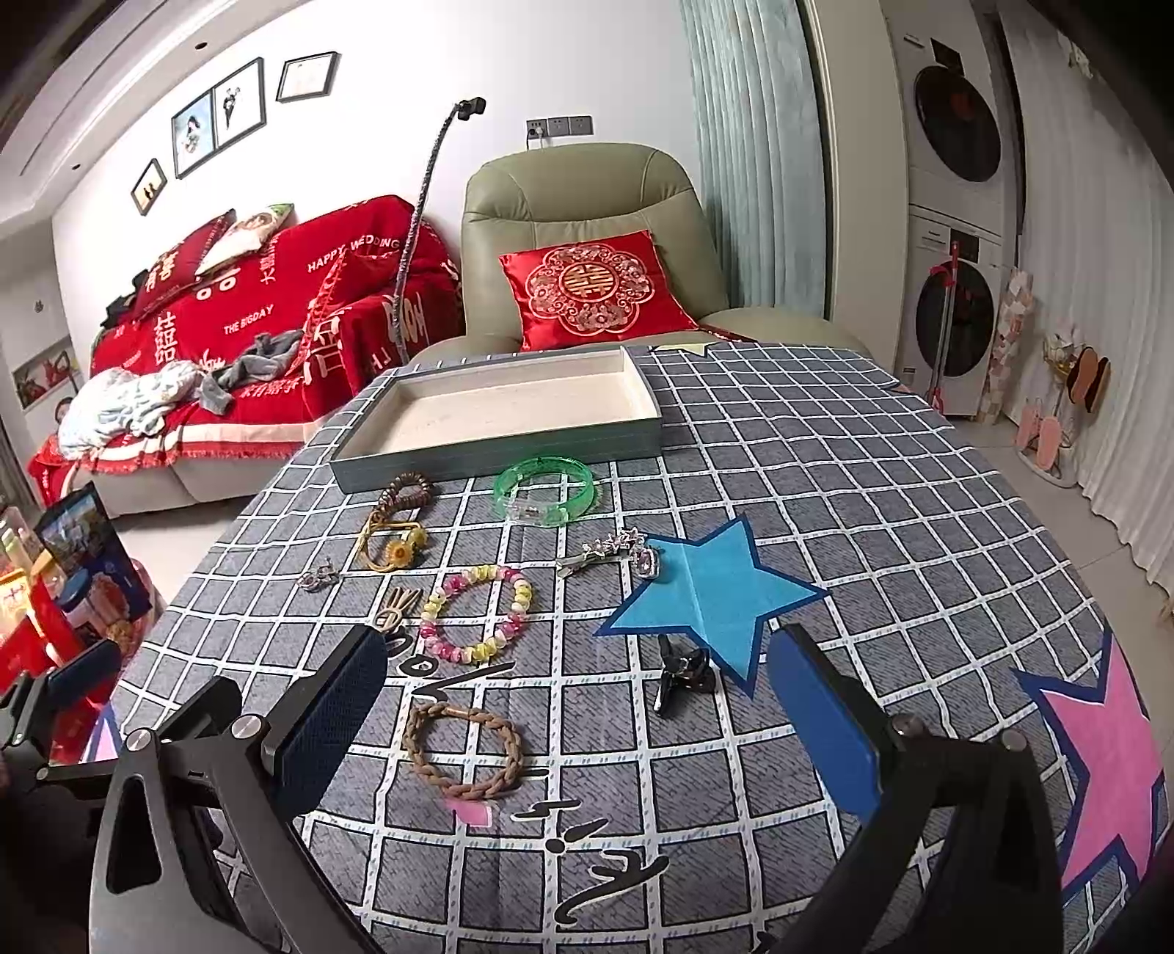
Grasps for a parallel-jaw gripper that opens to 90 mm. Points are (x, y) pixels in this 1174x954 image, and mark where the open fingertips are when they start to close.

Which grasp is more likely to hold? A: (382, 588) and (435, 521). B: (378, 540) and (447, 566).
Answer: A

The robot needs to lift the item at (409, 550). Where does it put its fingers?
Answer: [[384, 547], [434, 556]]

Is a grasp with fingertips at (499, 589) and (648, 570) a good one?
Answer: No

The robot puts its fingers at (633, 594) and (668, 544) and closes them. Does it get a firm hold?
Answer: Yes

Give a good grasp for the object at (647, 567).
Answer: [[564, 545], [679, 567]]

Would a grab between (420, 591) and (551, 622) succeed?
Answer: Yes

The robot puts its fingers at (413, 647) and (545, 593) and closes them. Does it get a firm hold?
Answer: Yes

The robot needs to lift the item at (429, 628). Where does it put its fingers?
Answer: [[404, 639], [547, 586]]

